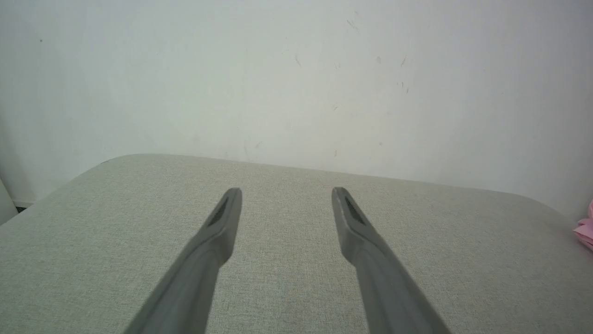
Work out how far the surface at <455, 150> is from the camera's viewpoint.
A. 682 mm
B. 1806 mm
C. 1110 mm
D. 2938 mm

A

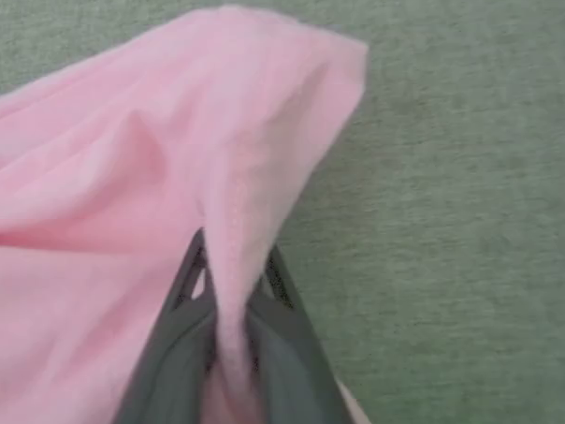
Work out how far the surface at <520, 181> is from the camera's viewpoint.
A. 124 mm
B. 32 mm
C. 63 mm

A

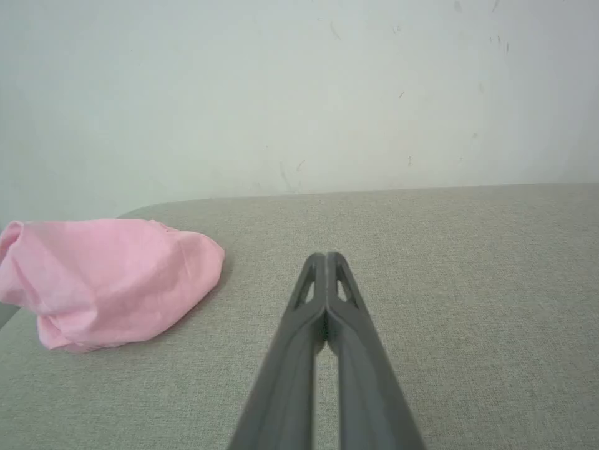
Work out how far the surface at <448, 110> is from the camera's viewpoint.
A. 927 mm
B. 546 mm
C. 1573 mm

B

